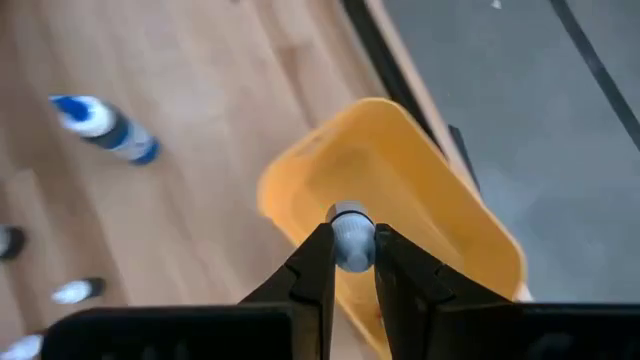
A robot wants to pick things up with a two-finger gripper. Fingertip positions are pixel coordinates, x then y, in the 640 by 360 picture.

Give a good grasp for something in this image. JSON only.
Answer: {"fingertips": [[88, 268], [92, 309]]}

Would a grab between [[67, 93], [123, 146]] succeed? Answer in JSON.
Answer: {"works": true}

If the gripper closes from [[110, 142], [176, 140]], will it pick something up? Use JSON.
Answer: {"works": false, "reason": "misses"}

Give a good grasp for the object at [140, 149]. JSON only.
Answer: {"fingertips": [[90, 152], [96, 89]]}

